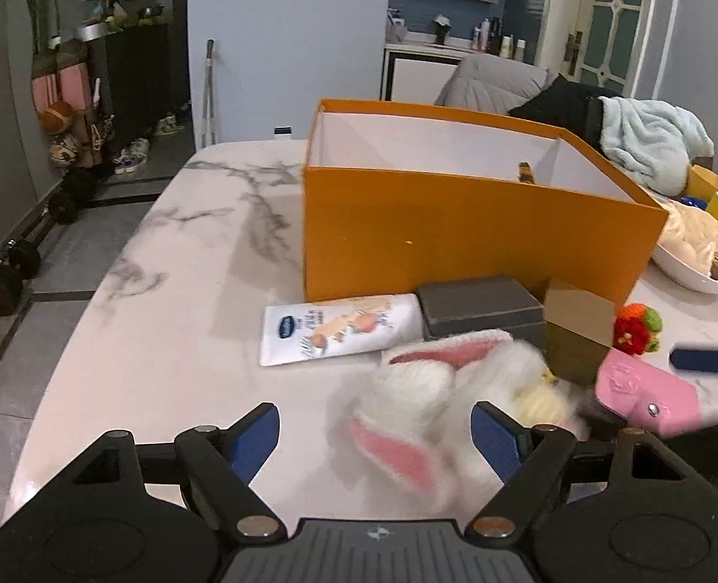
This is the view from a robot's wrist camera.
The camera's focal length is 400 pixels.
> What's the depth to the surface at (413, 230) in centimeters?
26.2 cm.
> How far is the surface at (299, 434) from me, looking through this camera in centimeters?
22.6 cm.
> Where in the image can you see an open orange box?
(475, 233)
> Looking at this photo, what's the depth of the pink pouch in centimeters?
22.8 cm.
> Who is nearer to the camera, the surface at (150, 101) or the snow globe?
No snow globe in this image.
